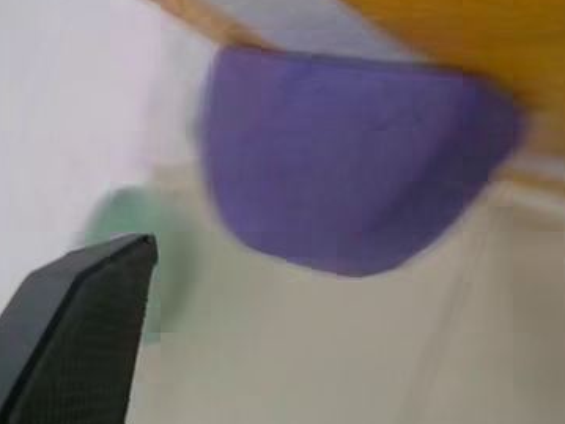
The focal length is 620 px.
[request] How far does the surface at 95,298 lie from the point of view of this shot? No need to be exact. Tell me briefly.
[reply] The surface at 95,298 is at a depth of 8 centimeters.
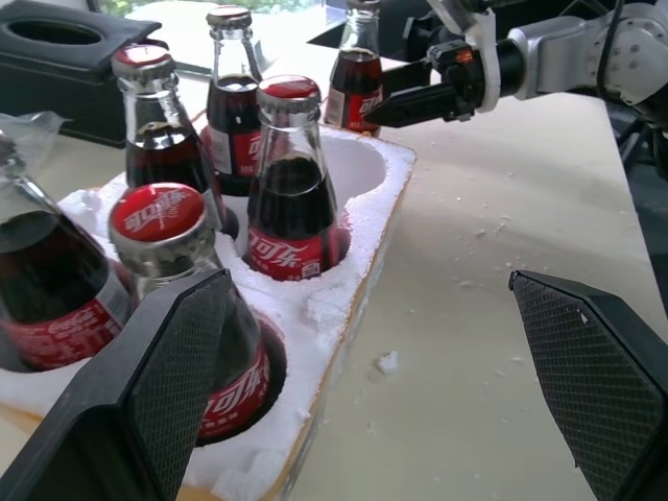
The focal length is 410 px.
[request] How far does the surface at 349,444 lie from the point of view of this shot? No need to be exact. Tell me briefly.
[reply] The surface at 349,444 is at a depth of 24 centimeters.
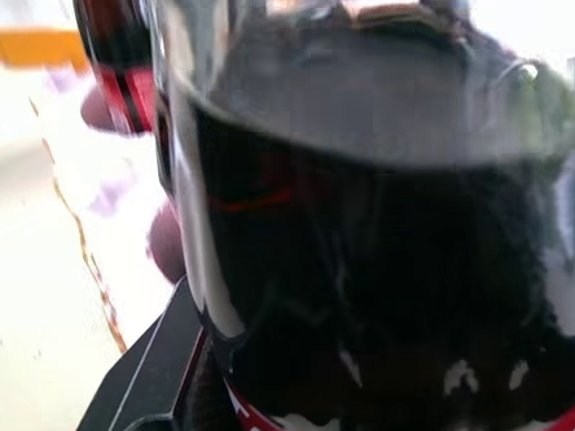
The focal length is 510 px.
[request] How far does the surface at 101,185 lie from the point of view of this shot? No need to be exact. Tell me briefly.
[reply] The surface at 101,185 is at a depth of 17 centimeters.
